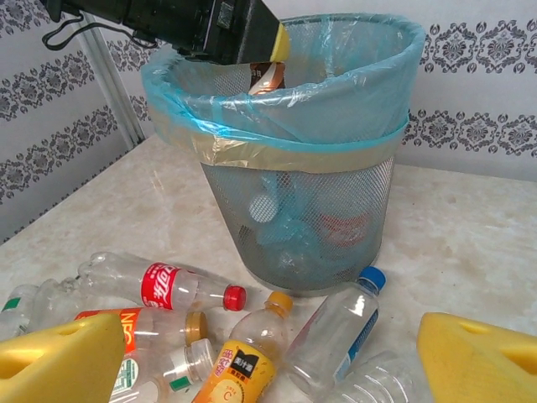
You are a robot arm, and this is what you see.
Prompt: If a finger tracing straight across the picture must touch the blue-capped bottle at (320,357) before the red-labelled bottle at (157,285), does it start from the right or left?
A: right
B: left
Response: A

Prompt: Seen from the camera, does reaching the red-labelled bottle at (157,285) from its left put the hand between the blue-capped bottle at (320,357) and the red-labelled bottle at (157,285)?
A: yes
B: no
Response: B

